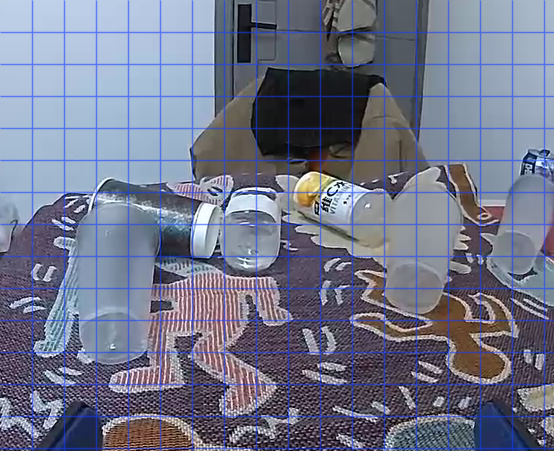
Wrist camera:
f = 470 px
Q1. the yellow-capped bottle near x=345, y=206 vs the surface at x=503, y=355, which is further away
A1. the yellow-capped bottle near x=345, y=206

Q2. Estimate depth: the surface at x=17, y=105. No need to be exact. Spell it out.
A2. one thousand six hundred fifty-five millimetres

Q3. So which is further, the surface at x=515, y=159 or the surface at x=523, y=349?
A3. the surface at x=515, y=159

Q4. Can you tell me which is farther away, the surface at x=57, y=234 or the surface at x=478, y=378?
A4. the surface at x=57, y=234

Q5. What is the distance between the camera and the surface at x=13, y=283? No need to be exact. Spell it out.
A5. four hundred twenty-eight millimetres

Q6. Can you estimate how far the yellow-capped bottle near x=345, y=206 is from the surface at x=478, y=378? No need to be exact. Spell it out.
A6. two hundred eighty-three millimetres

